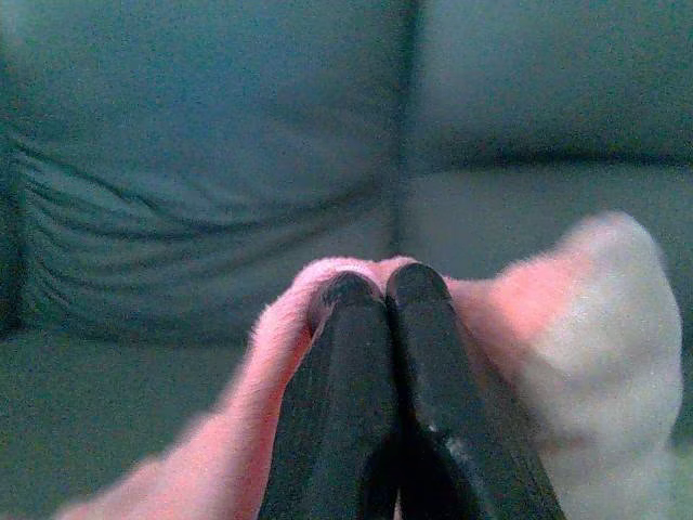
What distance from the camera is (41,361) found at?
19.81 inches

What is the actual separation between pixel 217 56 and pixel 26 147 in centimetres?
28.0

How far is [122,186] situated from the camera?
51.1 centimetres

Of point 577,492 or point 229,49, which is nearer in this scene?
point 577,492

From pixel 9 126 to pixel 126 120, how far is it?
0.632 ft

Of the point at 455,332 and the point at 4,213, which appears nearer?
the point at 455,332

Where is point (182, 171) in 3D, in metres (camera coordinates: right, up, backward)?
(-0.191, 0.097, -0.507)

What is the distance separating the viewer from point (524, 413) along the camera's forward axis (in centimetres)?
7.0

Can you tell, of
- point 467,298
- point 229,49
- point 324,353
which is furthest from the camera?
point 229,49

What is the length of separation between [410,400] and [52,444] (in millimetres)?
460

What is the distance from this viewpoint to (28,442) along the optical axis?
0.397 m

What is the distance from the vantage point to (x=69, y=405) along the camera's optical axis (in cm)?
44.0

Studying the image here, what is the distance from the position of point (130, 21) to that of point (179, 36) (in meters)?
0.055

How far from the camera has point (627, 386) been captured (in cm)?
8.1

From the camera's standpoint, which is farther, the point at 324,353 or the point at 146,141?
the point at 146,141

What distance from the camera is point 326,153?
53.2cm

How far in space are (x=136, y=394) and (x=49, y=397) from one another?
0.089 metres

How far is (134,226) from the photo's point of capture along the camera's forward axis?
1.690ft

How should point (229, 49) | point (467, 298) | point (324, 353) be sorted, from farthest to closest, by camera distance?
1. point (229, 49)
2. point (467, 298)
3. point (324, 353)

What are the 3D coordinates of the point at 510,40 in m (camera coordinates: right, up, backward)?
(0.194, 0.253, -0.512)

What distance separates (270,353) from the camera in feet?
0.311

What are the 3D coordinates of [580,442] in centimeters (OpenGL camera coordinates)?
(4.4, -3.6, -8.2)

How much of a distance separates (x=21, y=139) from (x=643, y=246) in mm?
675
